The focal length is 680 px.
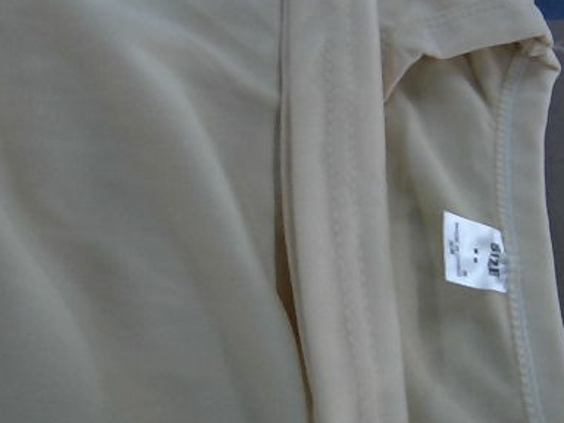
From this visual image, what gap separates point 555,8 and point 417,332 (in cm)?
13.5

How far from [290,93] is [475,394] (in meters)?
0.10

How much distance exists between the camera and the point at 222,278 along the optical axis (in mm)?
190

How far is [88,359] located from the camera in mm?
182

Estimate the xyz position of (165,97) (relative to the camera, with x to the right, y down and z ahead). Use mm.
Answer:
(-35, -35, 208)

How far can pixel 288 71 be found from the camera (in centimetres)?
21.2

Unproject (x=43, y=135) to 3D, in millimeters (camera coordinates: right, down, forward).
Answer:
(-71, -22, 205)

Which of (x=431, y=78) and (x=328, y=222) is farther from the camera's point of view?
(x=431, y=78)

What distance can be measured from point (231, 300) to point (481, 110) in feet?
0.33

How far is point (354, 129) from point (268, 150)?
0.089ft

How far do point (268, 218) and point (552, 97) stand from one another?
0.362 ft

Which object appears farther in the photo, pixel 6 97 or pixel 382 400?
pixel 6 97

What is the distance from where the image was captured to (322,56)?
210 mm

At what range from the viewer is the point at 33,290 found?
0.19m

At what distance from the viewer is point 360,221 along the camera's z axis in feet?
0.64

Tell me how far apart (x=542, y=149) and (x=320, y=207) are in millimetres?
79

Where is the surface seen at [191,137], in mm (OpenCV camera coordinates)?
(-27, -22, 204)

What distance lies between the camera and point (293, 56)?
0.697 feet

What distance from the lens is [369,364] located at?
182mm

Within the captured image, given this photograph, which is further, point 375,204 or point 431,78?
point 431,78

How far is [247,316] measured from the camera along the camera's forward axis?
0.19 m
